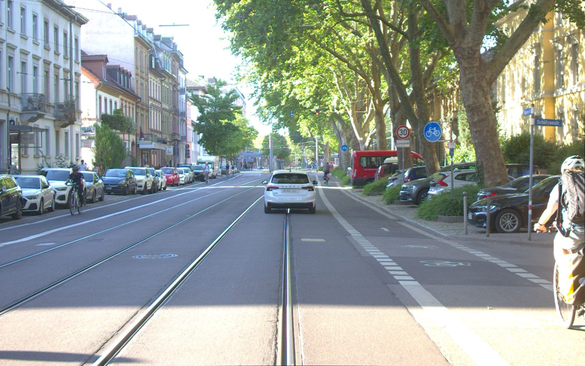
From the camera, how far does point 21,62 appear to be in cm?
5862

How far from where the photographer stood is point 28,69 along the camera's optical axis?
2353 inches

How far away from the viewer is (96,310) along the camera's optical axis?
443 inches

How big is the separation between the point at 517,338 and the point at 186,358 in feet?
10.4

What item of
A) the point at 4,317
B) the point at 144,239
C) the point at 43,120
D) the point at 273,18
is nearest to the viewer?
the point at 4,317

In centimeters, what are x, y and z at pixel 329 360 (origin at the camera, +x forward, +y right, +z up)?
(827, 31, -142)

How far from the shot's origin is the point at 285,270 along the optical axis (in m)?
15.6

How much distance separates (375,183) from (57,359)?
183 ft

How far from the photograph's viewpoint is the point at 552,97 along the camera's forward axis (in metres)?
65.4

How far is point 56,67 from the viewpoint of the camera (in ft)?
220

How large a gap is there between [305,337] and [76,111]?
201ft

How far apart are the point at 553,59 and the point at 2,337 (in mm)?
59680

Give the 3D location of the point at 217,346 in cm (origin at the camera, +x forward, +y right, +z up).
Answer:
(894, -63, -142)

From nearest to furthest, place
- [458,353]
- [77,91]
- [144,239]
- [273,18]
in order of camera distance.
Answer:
[458,353]
[144,239]
[273,18]
[77,91]

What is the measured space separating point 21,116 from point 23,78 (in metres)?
2.74

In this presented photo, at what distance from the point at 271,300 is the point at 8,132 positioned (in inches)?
1831

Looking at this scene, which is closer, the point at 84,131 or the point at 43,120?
the point at 43,120

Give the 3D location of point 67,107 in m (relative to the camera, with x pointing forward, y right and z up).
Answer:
(70.32, -15.03, 4.79)

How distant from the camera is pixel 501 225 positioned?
25493 millimetres

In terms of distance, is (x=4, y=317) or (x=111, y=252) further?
(x=111, y=252)

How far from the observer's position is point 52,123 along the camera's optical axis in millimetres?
65743

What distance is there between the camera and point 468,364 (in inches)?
327

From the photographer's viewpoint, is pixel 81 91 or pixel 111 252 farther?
pixel 81 91
